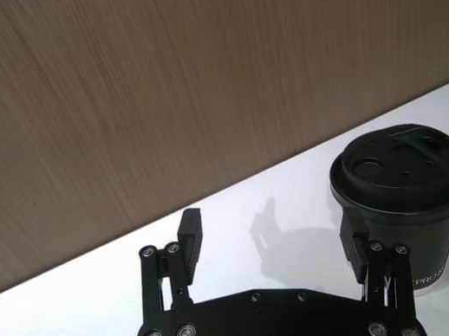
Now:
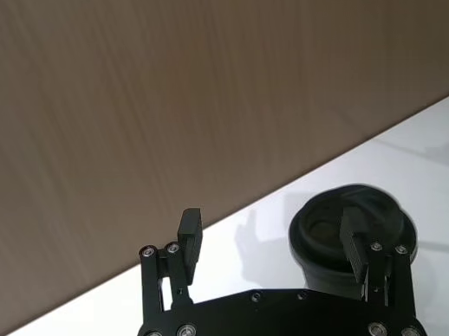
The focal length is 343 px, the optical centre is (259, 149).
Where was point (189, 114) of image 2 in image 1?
[213, 78]
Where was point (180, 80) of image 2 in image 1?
[205, 43]
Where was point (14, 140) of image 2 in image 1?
[43, 100]
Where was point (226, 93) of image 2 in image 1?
[252, 57]
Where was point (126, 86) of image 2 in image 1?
[150, 47]
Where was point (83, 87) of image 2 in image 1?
[108, 48]
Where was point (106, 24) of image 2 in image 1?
out of view
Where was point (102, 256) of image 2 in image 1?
[129, 219]
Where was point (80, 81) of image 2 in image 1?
[104, 42]
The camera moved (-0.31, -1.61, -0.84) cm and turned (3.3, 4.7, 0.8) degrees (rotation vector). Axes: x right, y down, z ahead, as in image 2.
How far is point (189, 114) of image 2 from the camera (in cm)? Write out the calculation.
Same point in image 1: (213, 78)
Lens distortion: small
Without the rotation = (213, 78) rotated by (-3.3, -4.7, -0.8) degrees = (184, 98)
Shift in y = 98 - 114 = -16 px
Pixels from centre = 98 - 149 = -51 px
Depth = (focal length · move down - pixels from centre · move ahead) / shift = (343 · (-1.61) - (-51) · (-0.84)) / (-16) = (-552.23 - 42.84) / (-16) = -595.07 / (-16) = 37.2 cm
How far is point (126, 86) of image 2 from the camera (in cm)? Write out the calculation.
Same point in image 1: (150, 47)
Lens distortion: small
Without the rotation = (150, 47) rotated by (-3.3, -4.7, -0.8) degrees = (119, 67)
Shift in y = 67 - 86 = -19 px
Pixels from centre = 67 - 149 = -82 px
Depth = (focal length · move down - pixels from centre · move ahead) / shift = (343 · (-1.61) - (-82) · (-0.84)) / (-19) = (-552.23 - 68.88) / (-19) = -621.11 / (-19) = 32.7 cm
